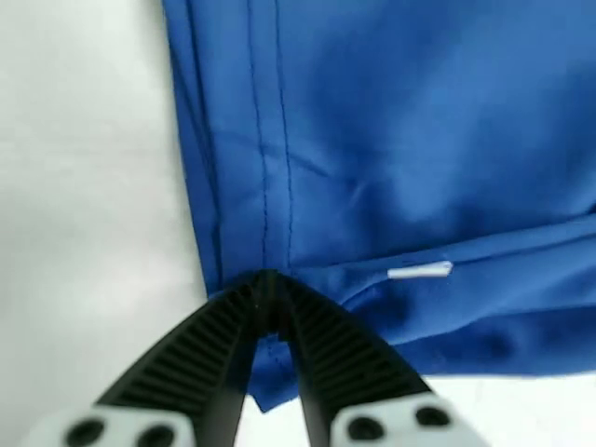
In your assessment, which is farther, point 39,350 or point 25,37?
point 39,350

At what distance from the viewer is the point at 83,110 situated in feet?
0.400

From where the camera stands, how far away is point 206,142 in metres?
0.120

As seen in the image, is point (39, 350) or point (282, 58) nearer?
point (282, 58)

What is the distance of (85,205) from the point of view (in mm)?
130

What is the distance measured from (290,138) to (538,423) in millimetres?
129

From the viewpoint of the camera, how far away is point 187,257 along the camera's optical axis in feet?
0.436

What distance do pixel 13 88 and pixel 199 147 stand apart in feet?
0.185

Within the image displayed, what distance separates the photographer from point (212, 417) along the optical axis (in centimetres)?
8.0

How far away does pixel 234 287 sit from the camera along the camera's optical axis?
117 mm

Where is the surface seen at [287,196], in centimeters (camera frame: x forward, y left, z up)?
(12.3, 0.3, 0.8)

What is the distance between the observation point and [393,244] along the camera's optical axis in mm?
126

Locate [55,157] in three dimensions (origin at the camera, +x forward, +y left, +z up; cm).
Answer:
(12.6, 7.2, 2.0)

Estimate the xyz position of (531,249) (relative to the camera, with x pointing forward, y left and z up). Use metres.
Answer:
(0.124, -0.068, -0.007)

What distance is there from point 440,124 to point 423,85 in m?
0.012

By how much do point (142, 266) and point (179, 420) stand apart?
0.232 feet

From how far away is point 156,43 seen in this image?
0.383 ft

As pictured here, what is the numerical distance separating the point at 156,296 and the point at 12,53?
8.2cm

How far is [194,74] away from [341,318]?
0.075 metres

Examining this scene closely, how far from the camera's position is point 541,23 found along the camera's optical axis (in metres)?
0.113
